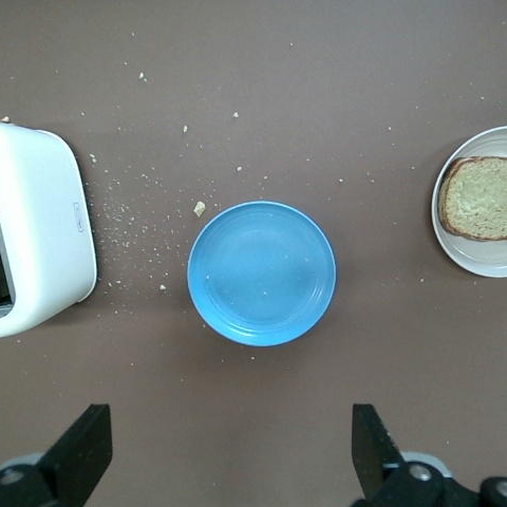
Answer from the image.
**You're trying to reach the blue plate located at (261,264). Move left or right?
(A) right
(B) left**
A

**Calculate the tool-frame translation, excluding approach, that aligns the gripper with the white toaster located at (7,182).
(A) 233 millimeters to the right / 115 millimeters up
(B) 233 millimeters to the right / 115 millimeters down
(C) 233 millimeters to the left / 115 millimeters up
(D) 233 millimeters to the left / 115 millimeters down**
C

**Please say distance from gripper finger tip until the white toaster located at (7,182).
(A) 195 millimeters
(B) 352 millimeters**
B

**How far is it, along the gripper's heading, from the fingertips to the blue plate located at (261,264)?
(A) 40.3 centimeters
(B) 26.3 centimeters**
A

